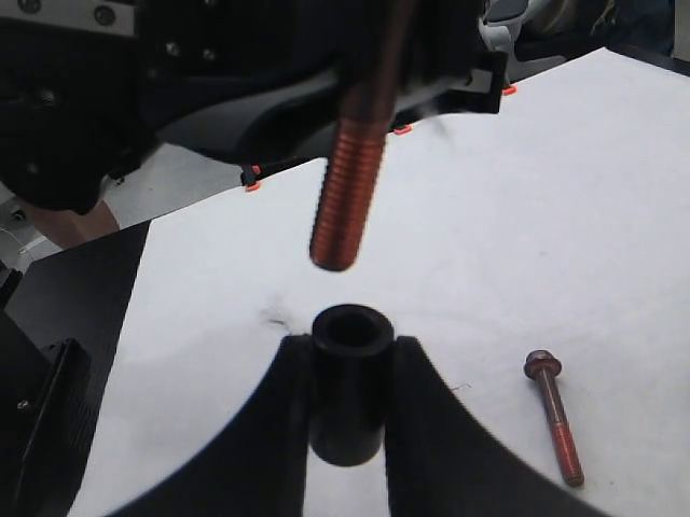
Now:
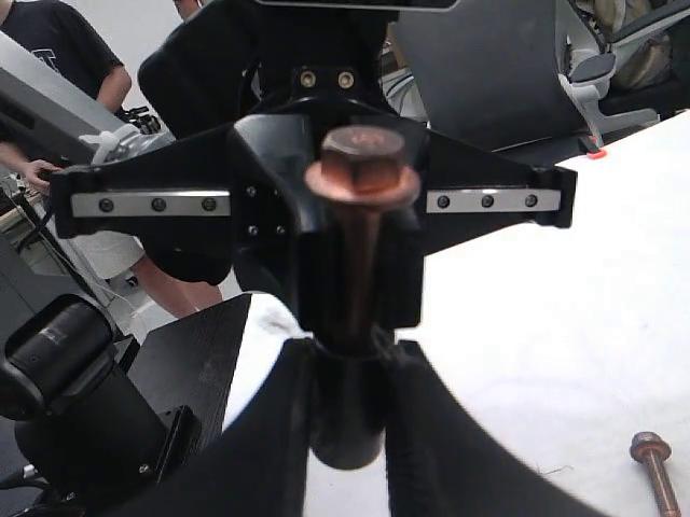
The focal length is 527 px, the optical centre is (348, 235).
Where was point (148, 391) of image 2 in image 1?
[29, 324]
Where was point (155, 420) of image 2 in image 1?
[37, 355]
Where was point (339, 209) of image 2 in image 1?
moved
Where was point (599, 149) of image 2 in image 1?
[510, 85]
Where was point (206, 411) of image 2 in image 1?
[96, 343]
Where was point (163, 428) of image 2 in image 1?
[45, 362]
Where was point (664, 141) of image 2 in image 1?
[571, 76]
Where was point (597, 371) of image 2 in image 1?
[497, 294]
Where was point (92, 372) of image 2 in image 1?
out of view
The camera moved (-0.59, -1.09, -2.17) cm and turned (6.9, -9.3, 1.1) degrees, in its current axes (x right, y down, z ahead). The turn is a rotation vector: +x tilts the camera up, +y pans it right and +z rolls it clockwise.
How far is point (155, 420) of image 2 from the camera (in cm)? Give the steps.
Match in image 1: (37, 355)
Lens distortion: small
Without the rotation = (37, 355) rotated by (-6.9, 9.3, -1.1) degrees = (138, 417)
Parallax in x = 138 − 155 = -17 px
Pixels from centre = 138 − 348 = -210 px
Depth = (focal length × move right − pixels from centre × move ahead) / parallax = (527 × (-0.59) − (-210) × (-2.17)) / (-17) = (-310.93 − 455.7) / (-17) = -766.63 / (-17) = 45.1 cm
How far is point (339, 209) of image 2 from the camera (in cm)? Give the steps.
Match in image 1: it moved, so can't triangulate
Depth by eye ≈ 9.2 cm
